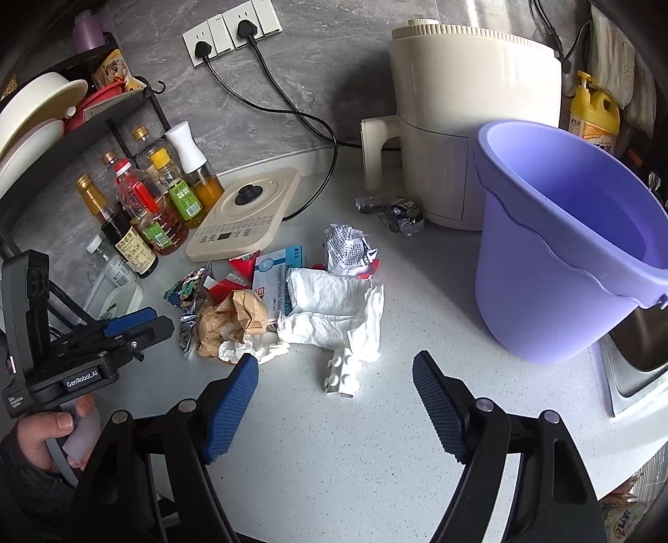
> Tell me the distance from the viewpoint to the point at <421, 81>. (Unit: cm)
17.8 centimeters
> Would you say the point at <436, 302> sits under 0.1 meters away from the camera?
no
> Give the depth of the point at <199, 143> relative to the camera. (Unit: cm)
43.4 centimeters
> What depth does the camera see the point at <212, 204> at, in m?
0.475 meters
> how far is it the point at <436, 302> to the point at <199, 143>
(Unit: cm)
54.2 centimeters
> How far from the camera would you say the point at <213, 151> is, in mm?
452 millimeters
